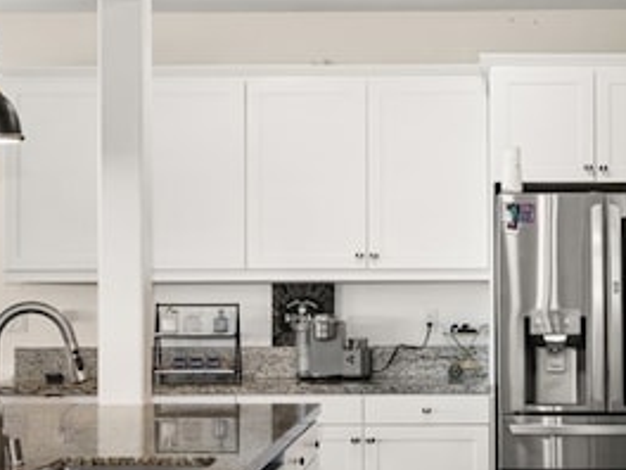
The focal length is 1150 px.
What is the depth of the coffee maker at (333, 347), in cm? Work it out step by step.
Endpoints: (295, 348), (372, 348)
Actual span ≈ 36.5 cm
Apparent span = 372 - 295 = 77 px
Distance from the camera = focal length · actual span / apparent span = 1150 · 36.5 / 77 = 545.1 cm
